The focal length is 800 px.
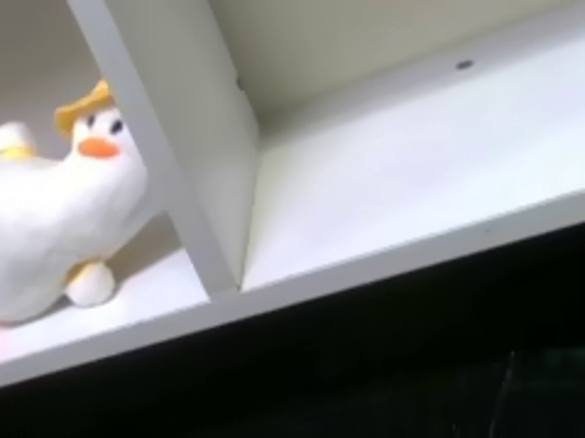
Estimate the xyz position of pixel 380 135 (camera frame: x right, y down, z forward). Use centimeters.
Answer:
(3.8, -3.8, 39.9)

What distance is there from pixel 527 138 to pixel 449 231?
0.213 ft

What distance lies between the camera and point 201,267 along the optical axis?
31.0 cm

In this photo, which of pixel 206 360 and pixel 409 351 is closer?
pixel 409 351

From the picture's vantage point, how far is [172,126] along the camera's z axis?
29.4cm

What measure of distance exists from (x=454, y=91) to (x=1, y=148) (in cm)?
21.7

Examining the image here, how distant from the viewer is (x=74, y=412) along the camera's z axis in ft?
1.446

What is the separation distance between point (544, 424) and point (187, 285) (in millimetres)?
148

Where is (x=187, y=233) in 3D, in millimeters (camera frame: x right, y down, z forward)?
(-41, 6, 303)

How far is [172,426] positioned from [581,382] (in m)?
0.187

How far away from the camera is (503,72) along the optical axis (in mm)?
413

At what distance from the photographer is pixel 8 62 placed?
0.433 metres

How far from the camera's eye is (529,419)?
330mm

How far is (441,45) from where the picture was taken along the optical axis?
47.3cm

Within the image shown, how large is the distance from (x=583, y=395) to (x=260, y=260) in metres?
0.135

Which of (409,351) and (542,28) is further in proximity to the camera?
(542,28)

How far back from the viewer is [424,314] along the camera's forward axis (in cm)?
41.5

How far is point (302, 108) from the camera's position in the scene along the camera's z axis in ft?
1.554

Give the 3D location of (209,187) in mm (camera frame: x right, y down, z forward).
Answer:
(-34, -12, 316)

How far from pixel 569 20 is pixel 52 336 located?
0.297 metres
